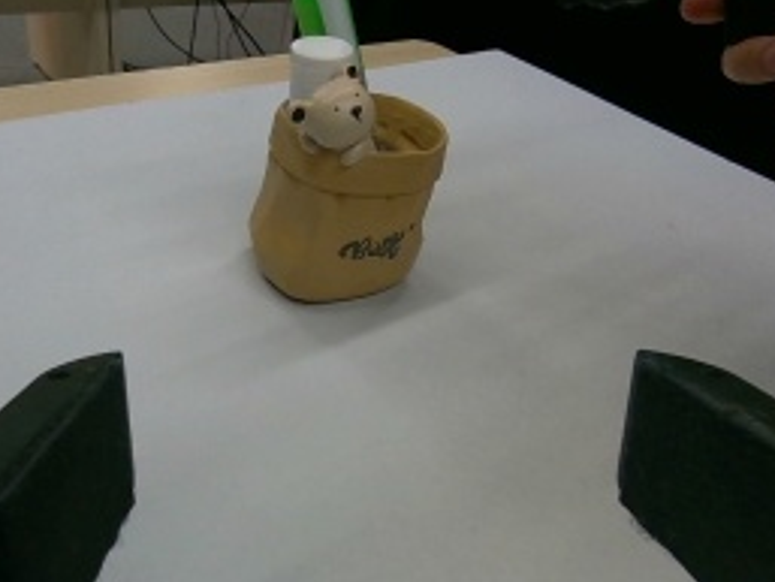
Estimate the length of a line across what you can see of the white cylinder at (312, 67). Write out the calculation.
True span ≈ 2.2 cm
Edges: (291, 67), (345, 67)
Span in pixels = 345 − 291 = 54 px
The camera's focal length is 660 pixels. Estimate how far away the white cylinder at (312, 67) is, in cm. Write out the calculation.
Distance = focal length × true span ÷ span in pixels = 660 × 2.2 ÷ 54 = 26.9 cm
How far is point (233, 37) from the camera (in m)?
2.12
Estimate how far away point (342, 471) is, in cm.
24.3
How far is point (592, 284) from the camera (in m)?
0.36
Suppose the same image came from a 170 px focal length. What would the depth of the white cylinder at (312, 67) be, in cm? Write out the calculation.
Distance = focal length × true span ÷ span in pixels = 170 × 2.2 ÷ 54 = 6.9 cm
